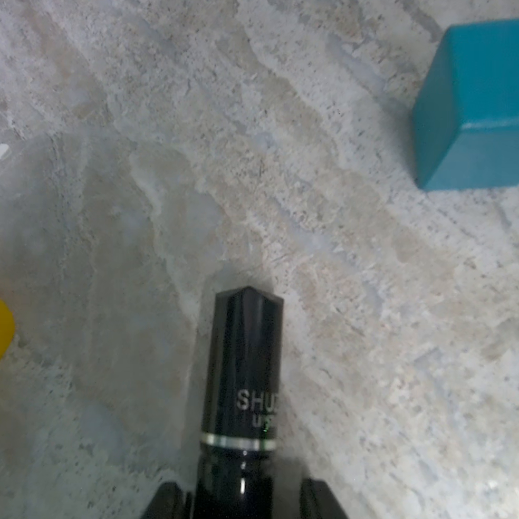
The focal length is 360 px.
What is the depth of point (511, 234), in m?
0.108
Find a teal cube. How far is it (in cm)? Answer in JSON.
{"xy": [499, 106], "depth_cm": 8.7}
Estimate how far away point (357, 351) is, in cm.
10.7
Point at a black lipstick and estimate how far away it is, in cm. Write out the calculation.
Position in the image: (232, 508)
Edges: (200, 446), (272, 452)
Size in the image = √((272 - 200)² + (452 - 446)²) = 72 px
Physical size ≈ 1.8 cm
Distance = focal length × physical size / size in the image = 360 × 1.8 / 72 = 9.0 cm
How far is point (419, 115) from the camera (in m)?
0.112
